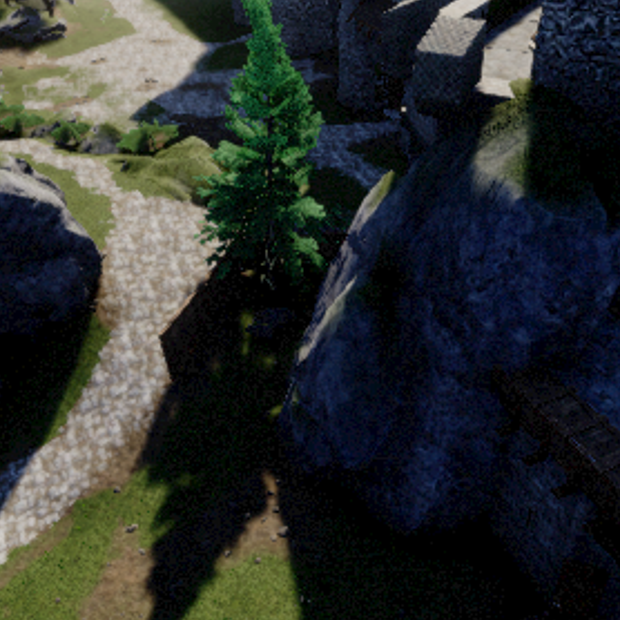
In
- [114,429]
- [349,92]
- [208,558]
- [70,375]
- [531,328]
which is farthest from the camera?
[349,92]

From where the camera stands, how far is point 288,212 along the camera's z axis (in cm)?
2417

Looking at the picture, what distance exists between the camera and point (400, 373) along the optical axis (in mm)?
19662

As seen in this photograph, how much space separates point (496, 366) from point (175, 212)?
18056 mm

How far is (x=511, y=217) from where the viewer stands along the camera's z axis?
54.0 ft

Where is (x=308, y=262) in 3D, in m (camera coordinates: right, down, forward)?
(-0.13, -1.80, 27.37)

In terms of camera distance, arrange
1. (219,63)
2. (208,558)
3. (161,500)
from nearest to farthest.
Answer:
(208,558)
(161,500)
(219,63)

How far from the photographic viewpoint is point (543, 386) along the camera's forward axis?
650 inches

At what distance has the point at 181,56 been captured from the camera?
52864 millimetres

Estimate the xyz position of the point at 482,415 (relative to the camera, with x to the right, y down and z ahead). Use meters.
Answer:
(4.24, 2.65, 17.87)

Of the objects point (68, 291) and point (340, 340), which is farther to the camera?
point (68, 291)

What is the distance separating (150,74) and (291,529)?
38888 mm

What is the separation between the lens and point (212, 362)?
25606 millimetres

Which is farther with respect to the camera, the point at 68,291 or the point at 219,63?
the point at 219,63

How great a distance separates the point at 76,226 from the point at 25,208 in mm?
3102

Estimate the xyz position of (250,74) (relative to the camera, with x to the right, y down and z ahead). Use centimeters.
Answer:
(-194, -742, 2281)

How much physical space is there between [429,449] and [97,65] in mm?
44111

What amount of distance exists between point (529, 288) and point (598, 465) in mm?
4163

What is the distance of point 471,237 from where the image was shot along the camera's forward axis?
57.7 ft

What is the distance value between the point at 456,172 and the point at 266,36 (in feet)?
26.6

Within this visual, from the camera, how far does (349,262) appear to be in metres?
22.3

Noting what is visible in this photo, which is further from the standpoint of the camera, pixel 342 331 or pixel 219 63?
pixel 219 63

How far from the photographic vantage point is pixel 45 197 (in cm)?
2337
